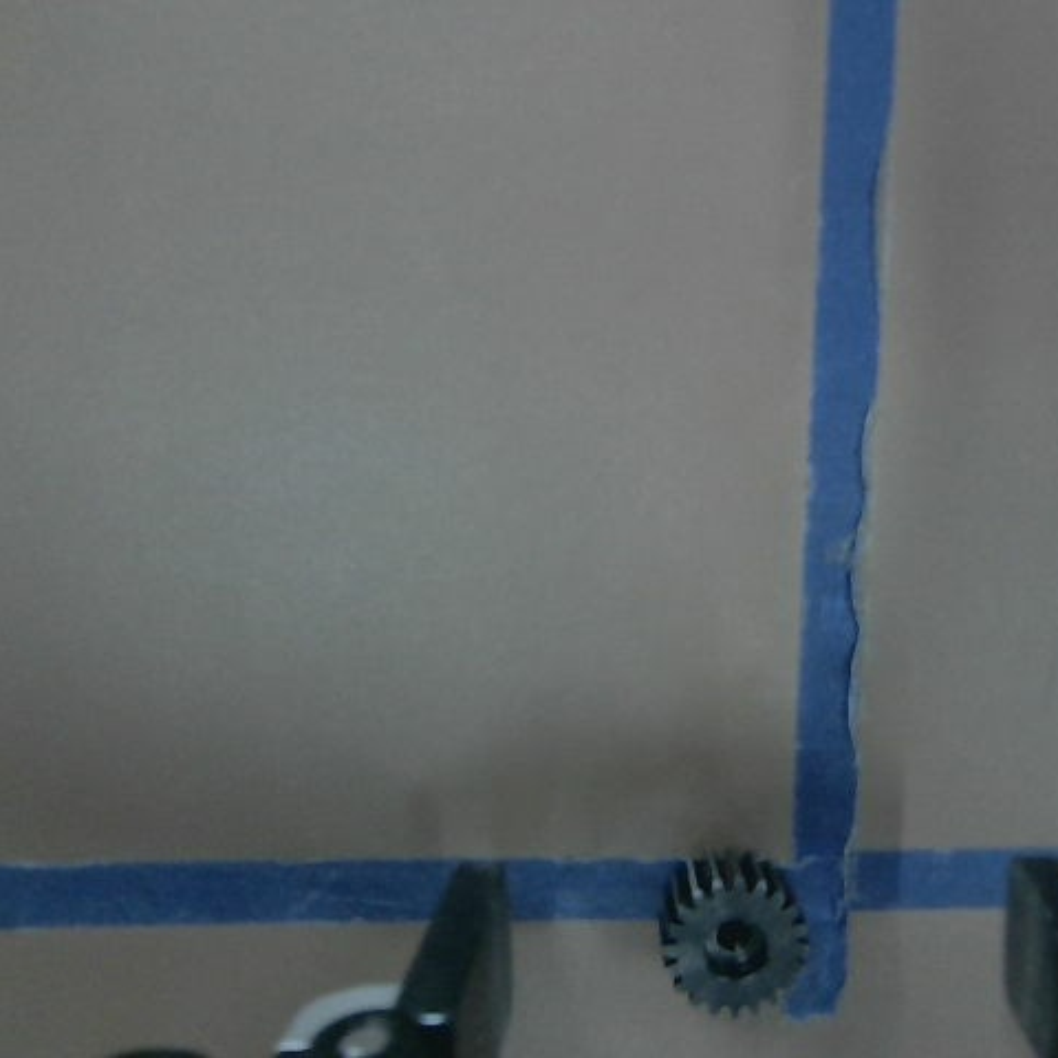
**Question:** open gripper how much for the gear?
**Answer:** About 21 millimeters.

